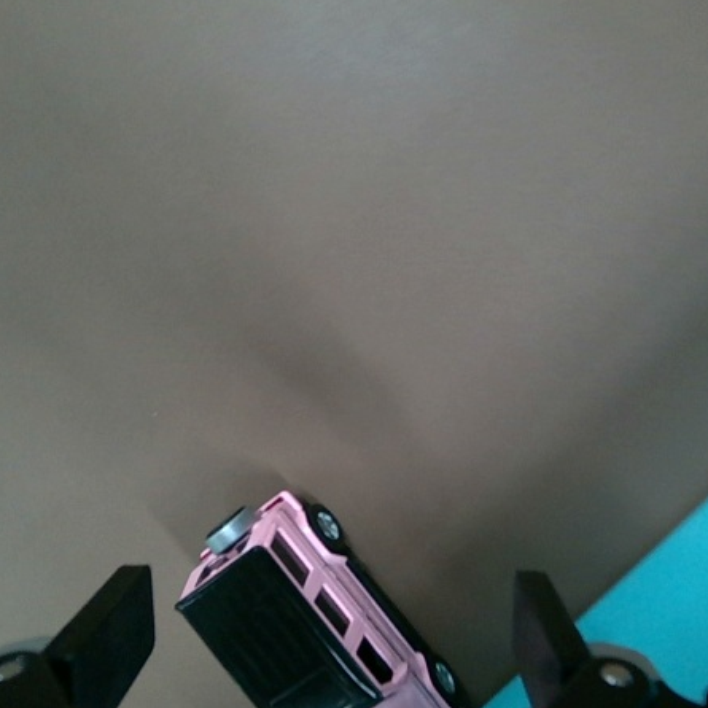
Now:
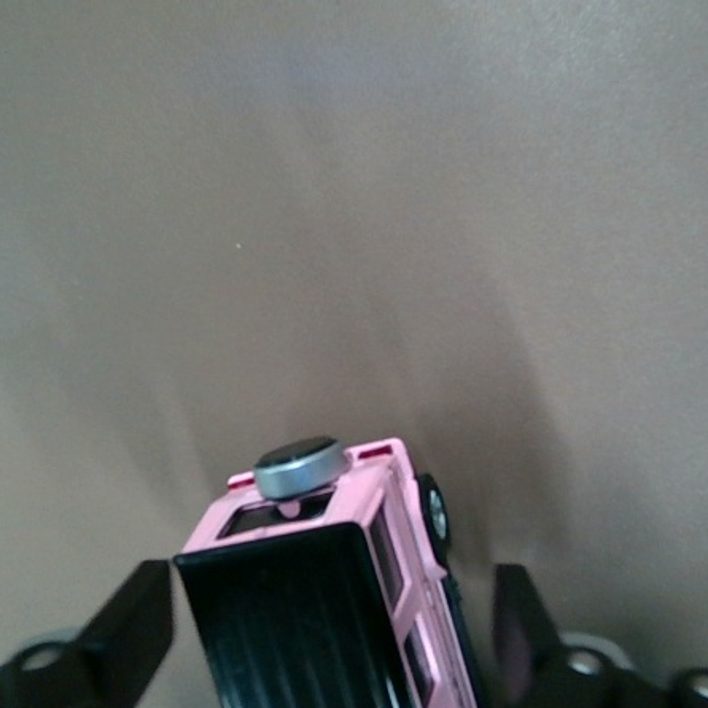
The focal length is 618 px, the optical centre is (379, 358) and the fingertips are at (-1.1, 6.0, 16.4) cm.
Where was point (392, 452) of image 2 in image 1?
[283, 500]
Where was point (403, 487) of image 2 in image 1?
[294, 517]
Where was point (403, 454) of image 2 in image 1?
[291, 499]
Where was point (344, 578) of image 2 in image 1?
[265, 578]
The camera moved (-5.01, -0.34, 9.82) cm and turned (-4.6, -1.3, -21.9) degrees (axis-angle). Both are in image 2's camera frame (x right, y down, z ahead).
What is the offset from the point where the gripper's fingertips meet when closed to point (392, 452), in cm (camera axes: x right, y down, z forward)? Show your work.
Match in image 1: (283, 500)
Lens distortion: small
Without the rotation = (283, 500) rotated by (4.6, 1.3, 21.9) degrees = (262, 407)
Disparity in x = 262 - 392 = -130 px
Pixels from centre = 262 - 379 = -117 px
Depth = (focal length * move right - pixels from centre * move ahead) / disparity = (618 * (-5.01) - (-117) * 9.82) / (-130) = (-3096.18 - (-1148.94)) / (-130) = -1947.24 / (-130) = 15.0 cm
Right of the camera = (x - centre x) * depth / focal length = (392 - 379) * 15.0 / 618 = 0.3 cm
Down from the camera = (y - centre y) * depth / focal length = (452 - 358) * 15.0 / 618 = 2.3 cm
Offset = (right, down, depth) - fingertips = (0.3, 2.3, 15.0) - (-1.1, 6.0, 16.4) = (1.4, -3.7, -1.4) cm
If I closed now, would that point be between the fingertips? no
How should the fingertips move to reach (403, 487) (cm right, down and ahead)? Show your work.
Match in image 1: (294, 517)
Lens distortion: small
Without the rotation = (294, 517) rotated by (4.6, 1.3, 21.9) degrees = (266, 426)
Disparity in x = 266 - 403 = -137 px
Pixels from centre = 266 - 379 = -113 px
Depth = (focal length * move right - pixels from centre * move ahead) / disparity = (618 * (-5.01) - (-113) * 9.82) / (-137) = (-3096.18 - (-1109.66)) / (-137) = -1986.52 / (-137) = 14.5 cm
Right of the camera = (x - centre x) * depth / focal length = (403 - 379) * 14.5 / 618 = 0.6 cm
Down from the camera = (y - centre y) * depth / focal length = (487 - 358) * 14.5 / 618 = 3.0 cm
Offset = (right, down, depth) - fingertips = (0.6, 3.0, 14.5) - (-1.1, 6.0, 16.4) = (1.7, -3.0, -1.9) cm
If I closed now, would that point be between the fingertips? no
